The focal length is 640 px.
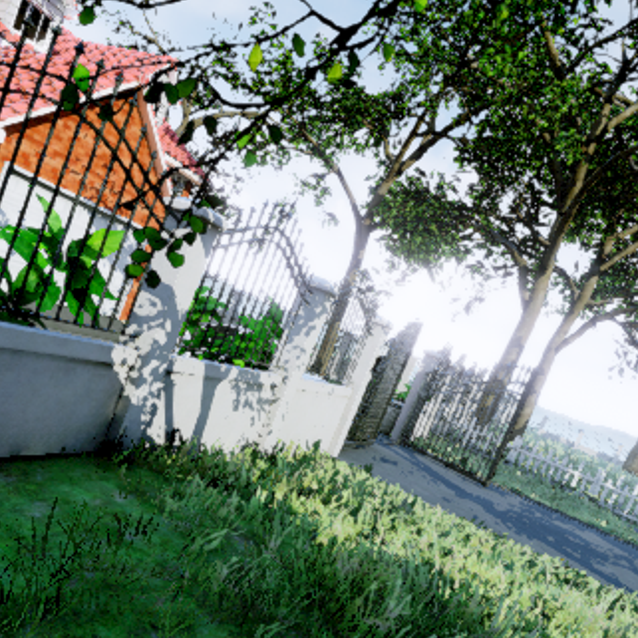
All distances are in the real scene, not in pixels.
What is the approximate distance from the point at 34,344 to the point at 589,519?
1623 centimetres

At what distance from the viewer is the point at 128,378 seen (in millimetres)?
5254

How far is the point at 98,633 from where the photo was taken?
8.82 ft

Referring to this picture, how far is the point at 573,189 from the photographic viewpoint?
80.7 feet

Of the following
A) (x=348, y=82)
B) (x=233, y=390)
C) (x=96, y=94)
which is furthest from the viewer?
(x=96, y=94)

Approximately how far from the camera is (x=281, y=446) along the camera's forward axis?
9.23 metres

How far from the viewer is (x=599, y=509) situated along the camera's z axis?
18919mm

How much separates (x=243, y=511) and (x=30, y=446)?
1853mm

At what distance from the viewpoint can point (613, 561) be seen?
12.3m

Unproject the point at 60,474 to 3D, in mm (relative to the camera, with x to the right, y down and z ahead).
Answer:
(-1895, 1142, 4349)

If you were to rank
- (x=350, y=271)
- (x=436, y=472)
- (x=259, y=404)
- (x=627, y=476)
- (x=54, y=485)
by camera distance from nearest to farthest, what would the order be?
(x=54, y=485), (x=259, y=404), (x=436, y=472), (x=350, y=271), (x=627, y=476)

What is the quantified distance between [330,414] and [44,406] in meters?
6.84

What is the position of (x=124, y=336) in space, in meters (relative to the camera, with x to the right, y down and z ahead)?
(-1.71, 0.17, 5.33)

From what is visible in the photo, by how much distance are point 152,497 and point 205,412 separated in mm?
2131

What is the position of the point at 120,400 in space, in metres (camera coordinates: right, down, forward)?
(-1.73, 0.71, 5.25)

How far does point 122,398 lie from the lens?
17.2ft

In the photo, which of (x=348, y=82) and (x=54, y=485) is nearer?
(x=348, y=82)

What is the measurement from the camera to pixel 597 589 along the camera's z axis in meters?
8.67

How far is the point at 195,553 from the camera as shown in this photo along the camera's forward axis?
3712 mm

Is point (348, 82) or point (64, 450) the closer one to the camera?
point (348, 82)

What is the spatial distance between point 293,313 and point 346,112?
76.9 feet

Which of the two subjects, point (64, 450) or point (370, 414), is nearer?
point (64, 450)

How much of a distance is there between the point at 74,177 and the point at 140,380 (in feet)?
33.3
